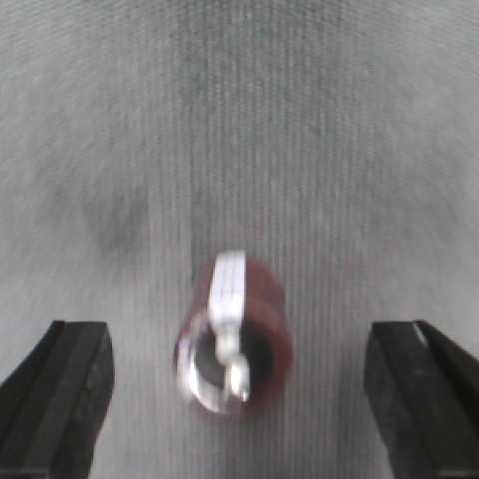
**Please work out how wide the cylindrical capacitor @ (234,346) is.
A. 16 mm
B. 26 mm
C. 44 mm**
B.

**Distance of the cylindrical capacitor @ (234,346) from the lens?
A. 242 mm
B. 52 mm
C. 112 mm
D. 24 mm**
C.

